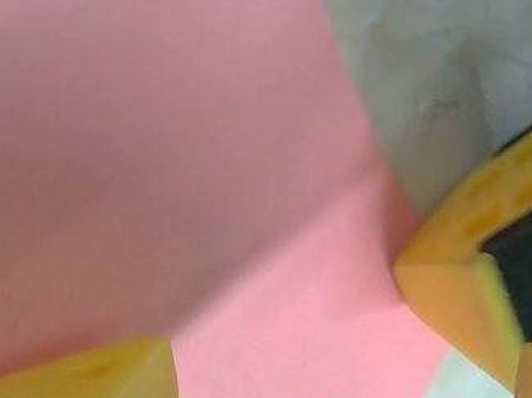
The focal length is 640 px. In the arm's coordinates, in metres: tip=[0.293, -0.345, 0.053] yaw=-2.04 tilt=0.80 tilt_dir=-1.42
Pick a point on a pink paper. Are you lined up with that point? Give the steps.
Pink paper: at (101, 132)
Spot straight below the gripper: (219, 310)
Error right in the picture ≈ -0.022 m
Error up in the picture ≈ 0.035 m
Picture right, in the arm's axes = (cos(yaw), sin(yaw)) = (cos(-2.04), sin(-2.04)) = (-0.452, -0.892)
Picture up, in the arm's axes = (-sin(yaw), cos(yaw)) = (0.892, -0.452)
Move = error right × picture right + error up × picture up = -0.022 × (-0.452, -0.892) + 0.035 × (0.892, -0.452) = (0.041, 0.004) m
Target = tip + move = (0.293, -0.345) + (0.041, 0.004) = (0.334, -0.341) m
Length of the move = √(0.041² + 0.004²) = 0.041 m
Lined up (within 0.02 m)? 0.041 ≥ 0.02, so no
